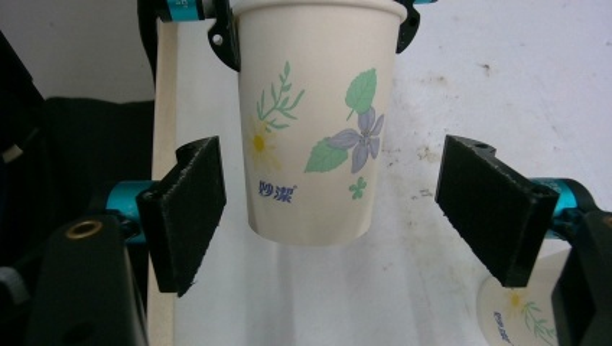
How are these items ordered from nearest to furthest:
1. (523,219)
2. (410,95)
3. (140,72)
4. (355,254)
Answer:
(523,219) < (355,254) < (410,95) < (140,72)

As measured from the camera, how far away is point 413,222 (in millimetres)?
202

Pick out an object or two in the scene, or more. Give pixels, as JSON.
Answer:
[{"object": "printed cup", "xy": [313, 123]}]

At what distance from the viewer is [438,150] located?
0.228 metres

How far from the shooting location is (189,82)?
0.223m

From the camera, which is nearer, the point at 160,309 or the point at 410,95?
the point at 160,309

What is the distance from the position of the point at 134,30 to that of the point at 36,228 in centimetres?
92.3

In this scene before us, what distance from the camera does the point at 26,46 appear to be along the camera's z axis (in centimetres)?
88.3

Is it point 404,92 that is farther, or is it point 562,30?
point 562,30

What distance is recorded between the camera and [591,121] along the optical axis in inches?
10.35

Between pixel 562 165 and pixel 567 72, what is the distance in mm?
107

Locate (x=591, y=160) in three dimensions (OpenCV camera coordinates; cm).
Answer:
(22.4, -0.9, 24.5)

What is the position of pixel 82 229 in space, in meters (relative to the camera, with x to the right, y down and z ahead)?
(-0.046, 0.012, 0.064)

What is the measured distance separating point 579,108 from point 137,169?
39.8 centimetres

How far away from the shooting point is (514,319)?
15.2cm

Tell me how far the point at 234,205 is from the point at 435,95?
179 mm

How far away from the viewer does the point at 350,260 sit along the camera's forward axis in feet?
0.611

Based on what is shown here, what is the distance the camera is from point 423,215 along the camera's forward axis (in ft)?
0.672
